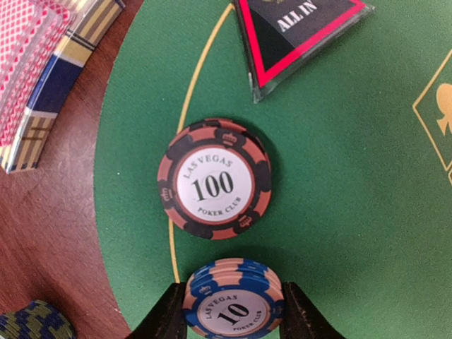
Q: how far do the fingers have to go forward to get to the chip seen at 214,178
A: Something like 1 centimeter.
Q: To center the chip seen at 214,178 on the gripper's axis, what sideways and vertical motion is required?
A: You'd move 0.3 inches left and 2.0 inches up.
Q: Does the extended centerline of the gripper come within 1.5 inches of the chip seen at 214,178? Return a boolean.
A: False
